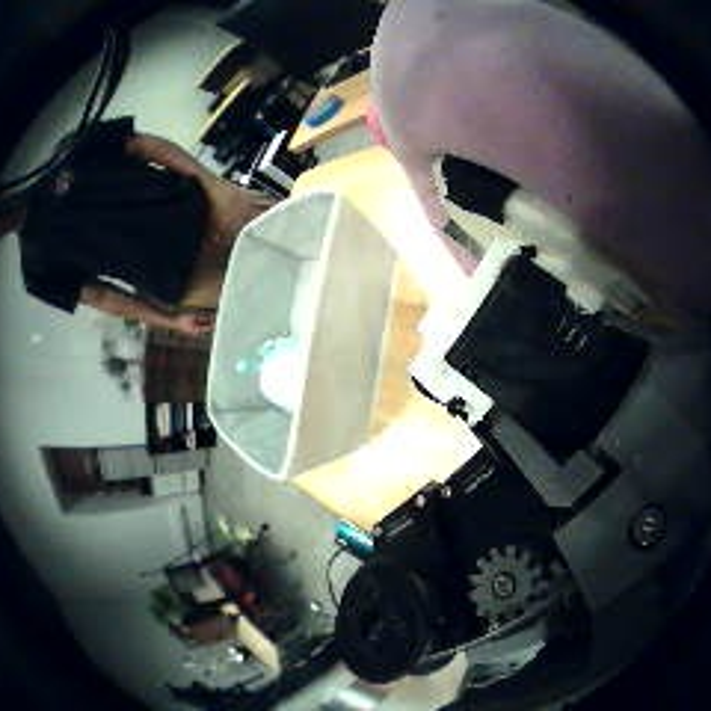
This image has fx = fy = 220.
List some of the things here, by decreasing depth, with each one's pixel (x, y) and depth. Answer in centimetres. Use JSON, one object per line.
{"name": "white object", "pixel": [185, 481], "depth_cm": 224.2}
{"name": "translucent plastic bin", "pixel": [312, 268], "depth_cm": 43.6}

